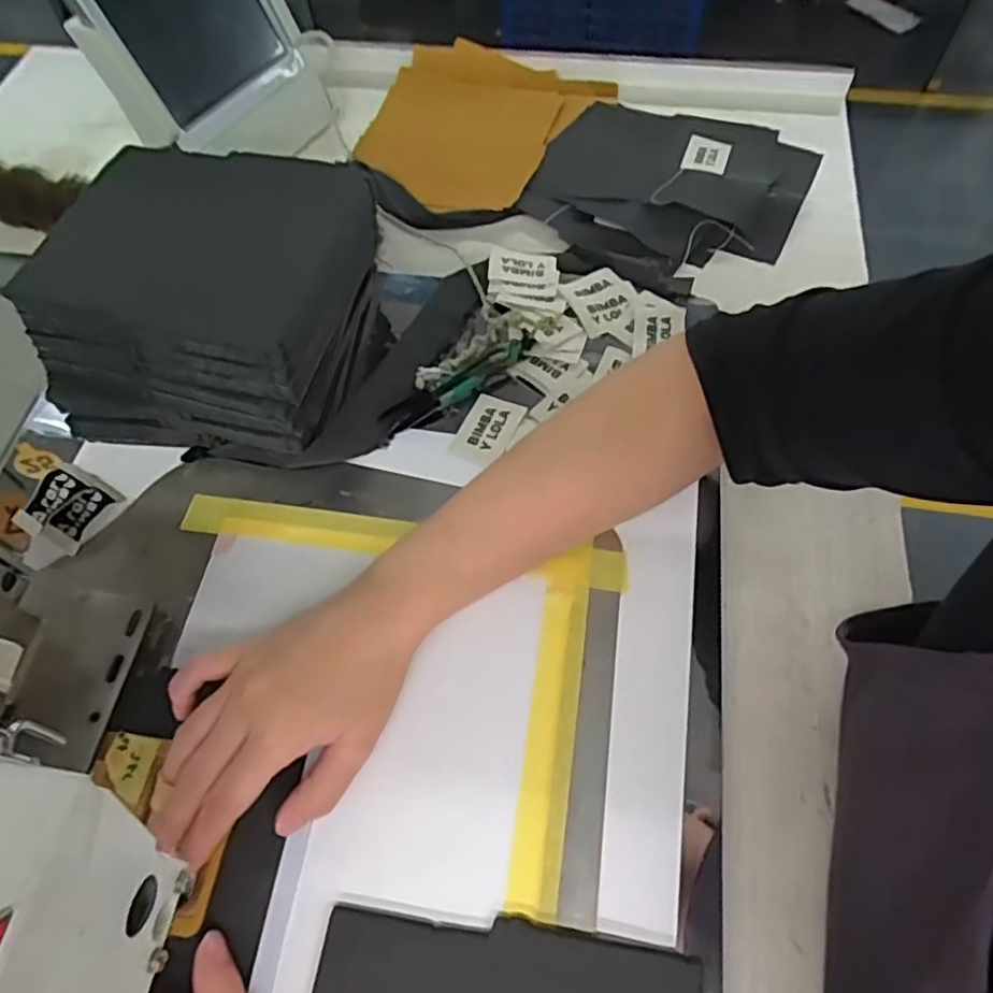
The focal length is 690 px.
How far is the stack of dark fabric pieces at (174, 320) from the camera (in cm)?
43.2
